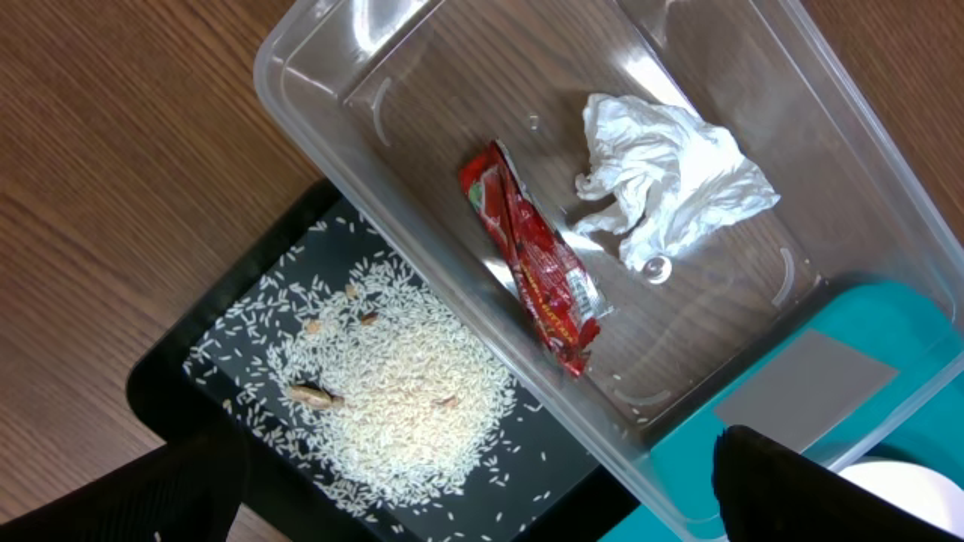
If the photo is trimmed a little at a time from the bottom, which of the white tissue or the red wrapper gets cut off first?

the red wrapper

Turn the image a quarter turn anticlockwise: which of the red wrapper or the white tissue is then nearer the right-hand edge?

the red wrapper

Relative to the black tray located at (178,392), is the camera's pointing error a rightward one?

yes

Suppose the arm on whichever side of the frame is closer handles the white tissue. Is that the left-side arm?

no

